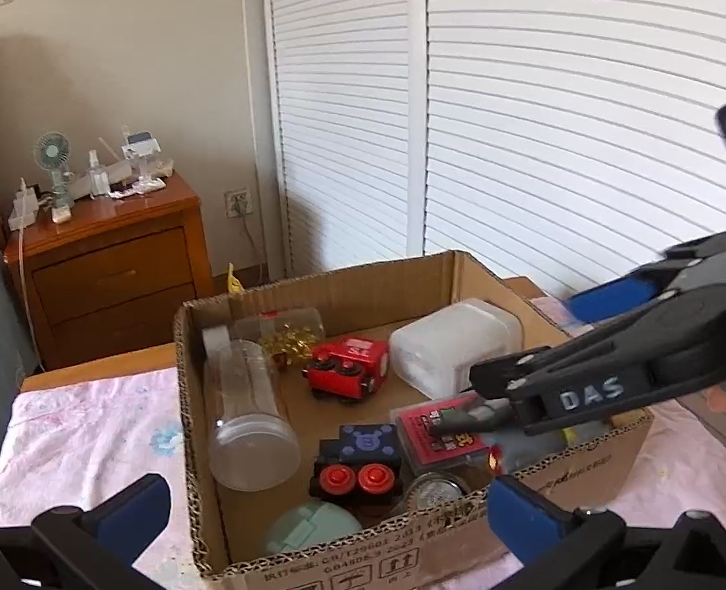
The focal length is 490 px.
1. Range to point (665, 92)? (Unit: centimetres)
roughly 41.5 cm
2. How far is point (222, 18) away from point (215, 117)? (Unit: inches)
roughly 12.7 in
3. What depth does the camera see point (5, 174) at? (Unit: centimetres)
roughly 108.8 cm
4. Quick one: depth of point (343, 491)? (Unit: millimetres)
roughly 251 mm
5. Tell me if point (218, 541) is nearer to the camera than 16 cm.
no
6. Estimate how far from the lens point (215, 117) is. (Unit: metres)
roughly 1.400 m
